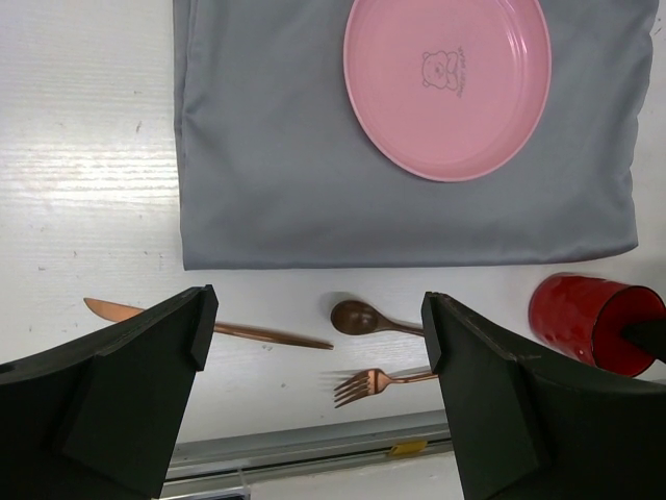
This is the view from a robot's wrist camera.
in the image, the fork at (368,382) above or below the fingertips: below
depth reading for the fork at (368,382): 0.399 m
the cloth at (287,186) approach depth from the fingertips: 0.183 m
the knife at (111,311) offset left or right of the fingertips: 0.175 m left
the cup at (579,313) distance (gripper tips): 0.331 m
